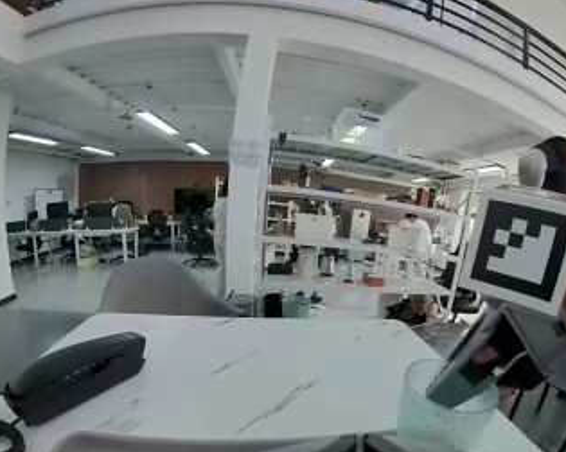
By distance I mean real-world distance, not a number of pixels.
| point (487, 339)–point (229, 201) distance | 2.16 m. |
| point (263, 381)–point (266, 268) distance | 2.52 m. |
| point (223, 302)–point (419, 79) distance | 2.53 m. |
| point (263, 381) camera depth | 0.34 m. |
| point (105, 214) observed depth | 5.48 m. |
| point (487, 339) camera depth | 0.13 m. |
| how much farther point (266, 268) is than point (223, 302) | 1.90 m. |
